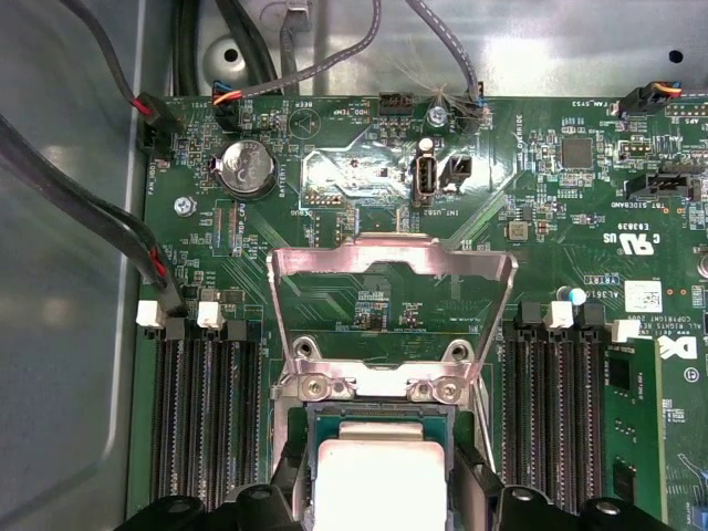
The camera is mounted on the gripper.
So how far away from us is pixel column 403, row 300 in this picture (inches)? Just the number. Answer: 6
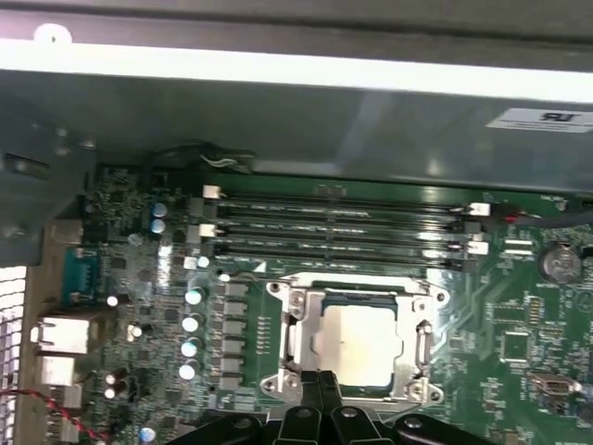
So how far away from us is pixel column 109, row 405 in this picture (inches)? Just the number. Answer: 8
